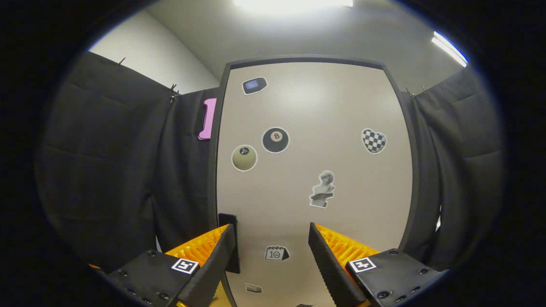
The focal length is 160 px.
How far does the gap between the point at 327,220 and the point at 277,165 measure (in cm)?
13.2

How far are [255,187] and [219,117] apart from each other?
0.534 ft

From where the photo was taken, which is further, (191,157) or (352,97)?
(191,157)

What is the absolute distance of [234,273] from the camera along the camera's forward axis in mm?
210

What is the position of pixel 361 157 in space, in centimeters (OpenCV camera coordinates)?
(14.5, 0.5, 22.2)

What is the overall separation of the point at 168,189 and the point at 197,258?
34.36 inches

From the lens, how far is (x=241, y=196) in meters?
0.241

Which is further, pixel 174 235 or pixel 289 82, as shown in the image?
pixel 174 235

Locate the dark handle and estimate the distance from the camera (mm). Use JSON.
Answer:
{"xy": [234, 258], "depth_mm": 205}

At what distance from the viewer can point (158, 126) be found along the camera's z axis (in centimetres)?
82.2

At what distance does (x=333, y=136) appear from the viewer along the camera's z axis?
23.6cm

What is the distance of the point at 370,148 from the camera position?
0.221 metres

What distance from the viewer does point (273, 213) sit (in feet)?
0.750

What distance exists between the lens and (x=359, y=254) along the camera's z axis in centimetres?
7.5

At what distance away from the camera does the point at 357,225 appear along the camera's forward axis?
0.201 metres

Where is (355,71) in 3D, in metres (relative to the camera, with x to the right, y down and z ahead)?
(0.177, -0.202, 0.251)

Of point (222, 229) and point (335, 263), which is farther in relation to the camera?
point (222, 229)

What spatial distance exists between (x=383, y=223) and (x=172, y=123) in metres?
1.139
